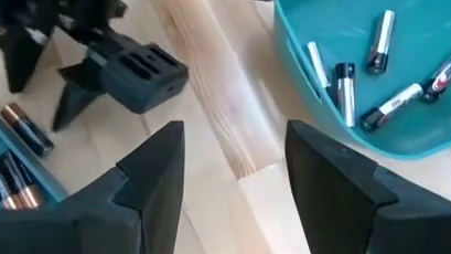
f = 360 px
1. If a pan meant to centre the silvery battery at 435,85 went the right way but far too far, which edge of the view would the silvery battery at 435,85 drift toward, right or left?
left
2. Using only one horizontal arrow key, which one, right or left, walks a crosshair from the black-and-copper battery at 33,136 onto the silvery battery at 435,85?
right
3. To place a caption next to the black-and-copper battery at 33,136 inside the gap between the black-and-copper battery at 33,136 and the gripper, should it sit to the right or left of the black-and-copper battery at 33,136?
right
